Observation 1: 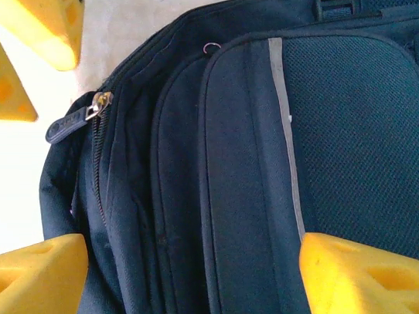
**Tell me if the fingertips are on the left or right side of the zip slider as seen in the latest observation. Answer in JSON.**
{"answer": "right"}

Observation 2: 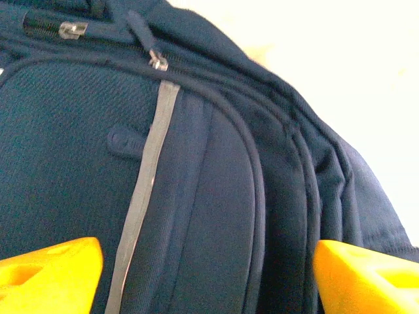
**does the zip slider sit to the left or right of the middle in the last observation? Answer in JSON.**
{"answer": "left"}

